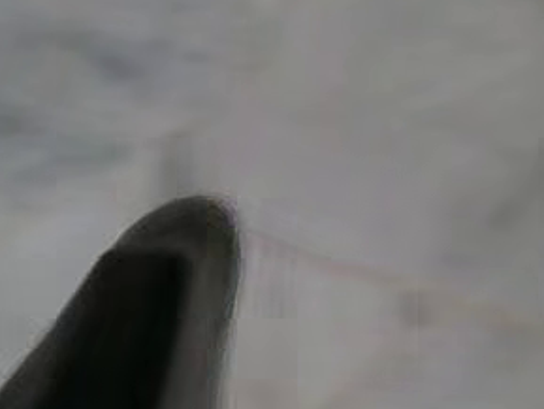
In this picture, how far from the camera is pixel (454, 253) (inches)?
32.1in
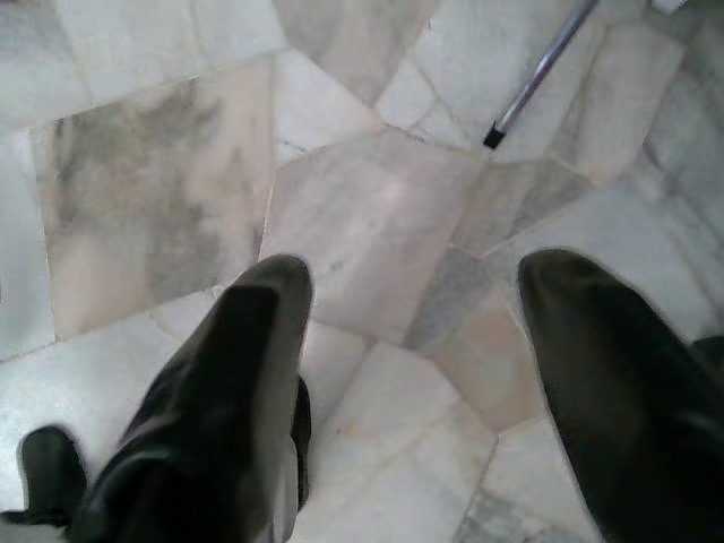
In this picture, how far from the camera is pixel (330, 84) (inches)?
28.1in
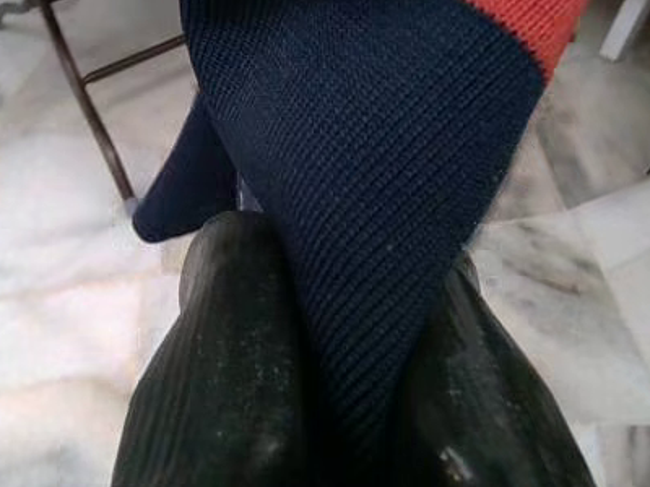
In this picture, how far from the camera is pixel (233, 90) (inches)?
3.0in
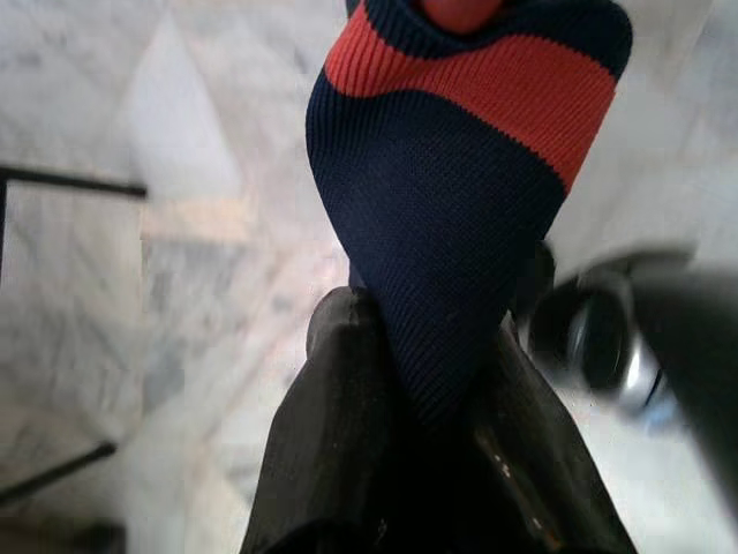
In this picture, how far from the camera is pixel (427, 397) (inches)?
2.4in
